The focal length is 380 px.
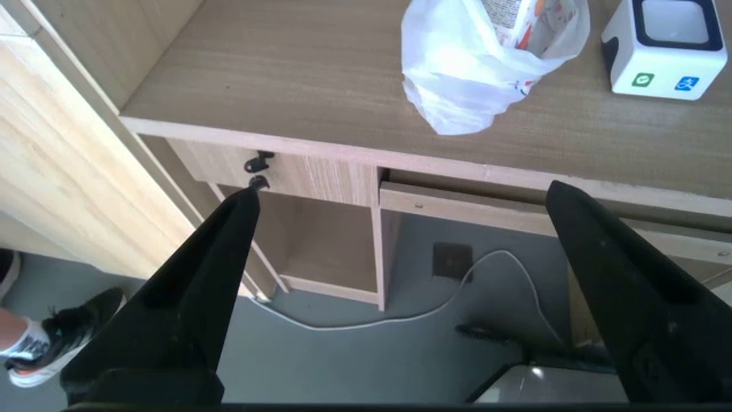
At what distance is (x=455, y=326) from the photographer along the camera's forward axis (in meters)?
1.03

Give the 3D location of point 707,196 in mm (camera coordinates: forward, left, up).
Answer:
(374, -340, 20)

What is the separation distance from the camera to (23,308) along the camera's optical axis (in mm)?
1149

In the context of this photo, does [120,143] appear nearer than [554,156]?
No

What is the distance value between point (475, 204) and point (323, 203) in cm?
65.7

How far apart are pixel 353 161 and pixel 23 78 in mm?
380

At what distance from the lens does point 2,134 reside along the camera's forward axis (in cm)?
51.9

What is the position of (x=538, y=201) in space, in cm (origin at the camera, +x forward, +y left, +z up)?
(49.6, -22.6, 1.8)

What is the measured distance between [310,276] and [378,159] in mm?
625

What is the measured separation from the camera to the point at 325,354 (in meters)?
1.01

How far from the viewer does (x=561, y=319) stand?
1.03 metres

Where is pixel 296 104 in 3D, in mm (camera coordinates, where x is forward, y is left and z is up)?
(457, 87, 135)

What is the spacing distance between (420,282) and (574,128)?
2.428ft

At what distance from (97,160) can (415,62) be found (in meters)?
0.47

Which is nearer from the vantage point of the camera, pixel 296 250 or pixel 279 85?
pixel 279 85

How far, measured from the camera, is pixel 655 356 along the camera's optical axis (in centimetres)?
8.1

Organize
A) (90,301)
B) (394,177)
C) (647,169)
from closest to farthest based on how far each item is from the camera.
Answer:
(647,169), (394,177), (90,301)

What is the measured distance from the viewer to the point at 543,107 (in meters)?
0.45

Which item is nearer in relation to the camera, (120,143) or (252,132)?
(252,132)

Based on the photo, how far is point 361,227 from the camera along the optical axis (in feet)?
3.47

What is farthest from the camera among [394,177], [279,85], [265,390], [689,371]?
[265,390]

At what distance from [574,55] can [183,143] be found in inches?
19.40

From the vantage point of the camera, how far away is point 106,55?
433 millimetres
